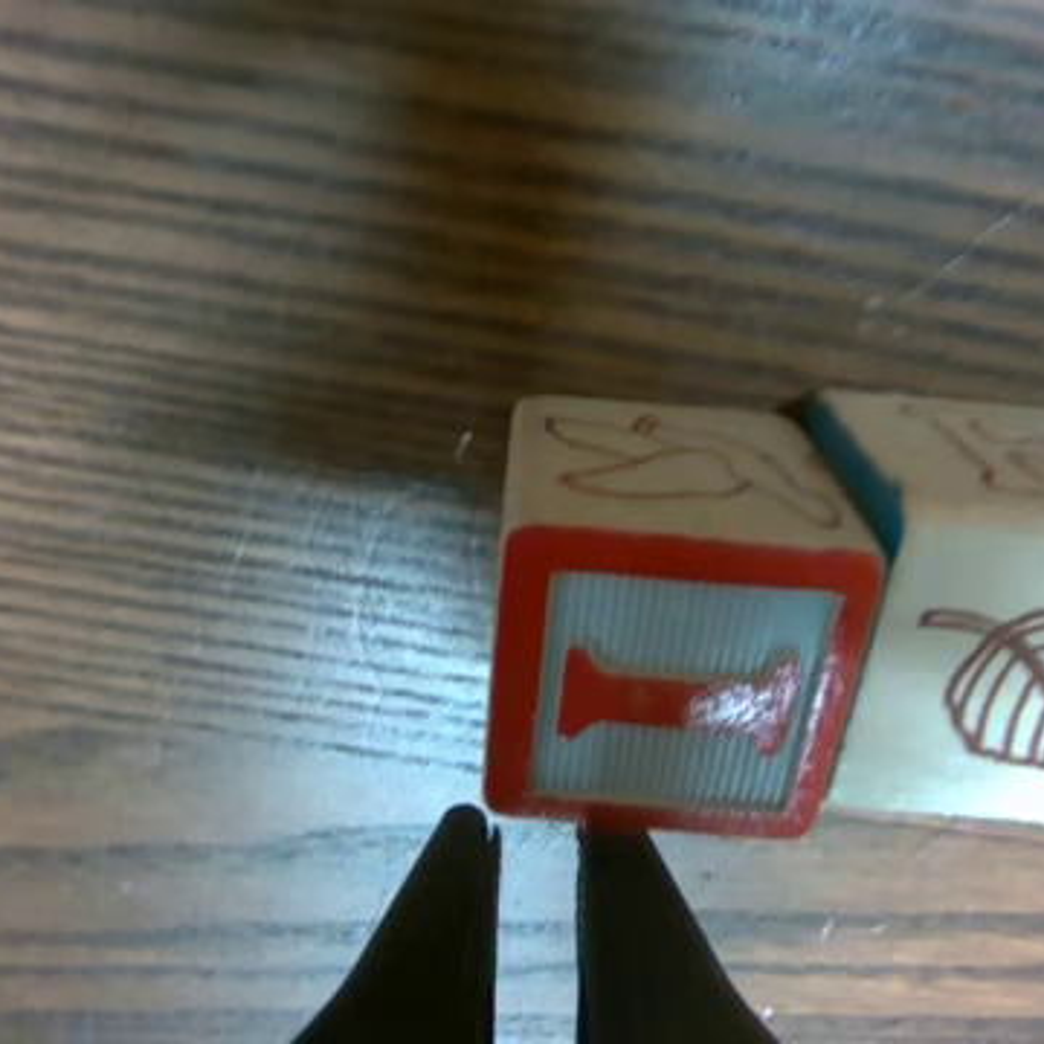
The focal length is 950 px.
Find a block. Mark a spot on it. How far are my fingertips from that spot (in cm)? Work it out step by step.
Where the fingertips would meet: pixel (516, 857), depth: about 9.5 cm
Block: pixel (691, 555), depth: about 7.2 cm
Ahead = object depth - fingertip depth = 7.2 - 9.5 = -2.3 cm
Right of the fingertips: about 1.4 cm
Down from the fingertips: about -3.1 cm
Total distance = sqrt(ahead^2 + right^2 + down^2) = sqrt((-2.3)^2 + 1.4^2 + (-3.1)^2) = 4.1 cm
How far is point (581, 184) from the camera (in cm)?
8.8
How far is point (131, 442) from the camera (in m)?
0.101
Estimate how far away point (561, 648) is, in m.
0.075
